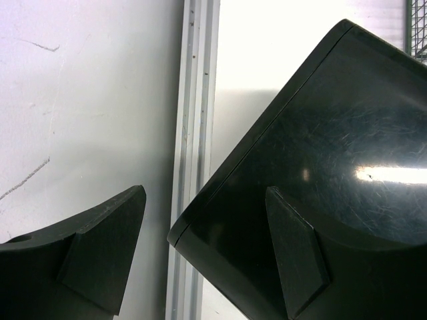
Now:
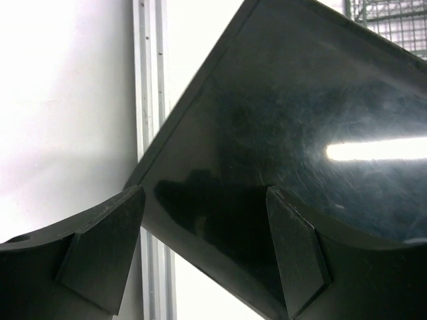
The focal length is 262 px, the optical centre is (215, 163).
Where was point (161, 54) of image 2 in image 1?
[207, 74]
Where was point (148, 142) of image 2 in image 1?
[185, 157]
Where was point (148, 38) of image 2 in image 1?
[195, 57]
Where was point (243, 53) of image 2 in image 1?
[313, 97]
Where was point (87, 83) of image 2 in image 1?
[133, 97]
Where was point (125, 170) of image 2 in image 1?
[158, 183]
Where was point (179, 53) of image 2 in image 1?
[226, 74]
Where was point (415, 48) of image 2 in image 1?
out of view
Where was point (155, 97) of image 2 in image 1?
[198, 115]
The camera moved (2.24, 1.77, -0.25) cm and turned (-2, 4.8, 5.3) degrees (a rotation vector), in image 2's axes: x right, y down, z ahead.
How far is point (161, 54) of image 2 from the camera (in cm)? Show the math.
Same point in image 1: (207, 74)
Lens distortion: small
Without the rotation = (207, 74) rotated by (2, -4.8, -5.3) degrees = (176, 65)
Shift in x = 176 − 161 = 15 px
Pixels from centre = 176 − 215 = -39 px
Depth = (focal length × move right − pixels from centre × move ahead) ÷ shift = (262 × 2.24 − (-39) × (-0.25)) ÷ 15 = (586.88 − 9.75) ÷ 15 = 577.13 ÷ 15 = 38.5 cm
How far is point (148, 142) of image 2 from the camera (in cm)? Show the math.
Same point in image 1: (185, 157)
Lens distortion: small
Without the rotation = (185, 157) rotated by (2, -4.8, -5.3) degrees = (162, 152)
Shift in x = 162 − 148 = 14 px
Pixels from centre = 162 − 215 = -53 px
Depth = (focal length × move right − pixels from centre × move ahead) ÷ shift = (262 × 2.24 − (-53) × (-0.25)) ÷ 14 = (586.88 − 13.25) ÷ 14 = 573.63 ÷ 14 = 41.0 cm
